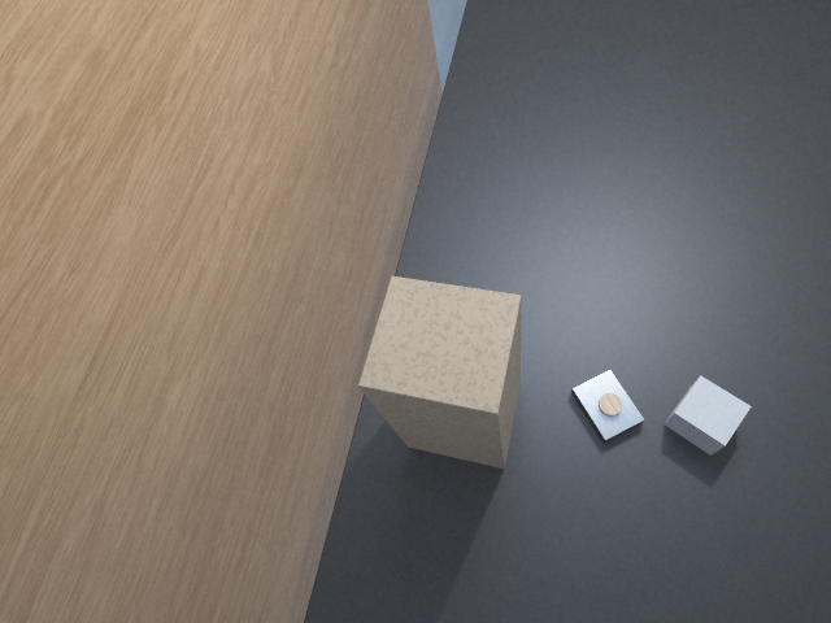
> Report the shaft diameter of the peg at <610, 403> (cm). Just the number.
2.3
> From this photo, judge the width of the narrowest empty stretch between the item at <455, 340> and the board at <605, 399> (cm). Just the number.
5.5
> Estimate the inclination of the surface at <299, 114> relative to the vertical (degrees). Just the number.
0
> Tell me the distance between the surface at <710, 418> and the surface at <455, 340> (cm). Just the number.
28.5
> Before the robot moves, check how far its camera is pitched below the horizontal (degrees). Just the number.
63
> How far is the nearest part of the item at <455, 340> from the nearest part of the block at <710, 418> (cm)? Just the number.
15.1
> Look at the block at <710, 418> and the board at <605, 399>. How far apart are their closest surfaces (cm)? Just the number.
2.1
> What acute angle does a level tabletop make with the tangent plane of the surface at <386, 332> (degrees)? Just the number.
0
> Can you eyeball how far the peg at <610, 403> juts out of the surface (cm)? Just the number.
0.7
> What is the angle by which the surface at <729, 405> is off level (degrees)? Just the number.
0
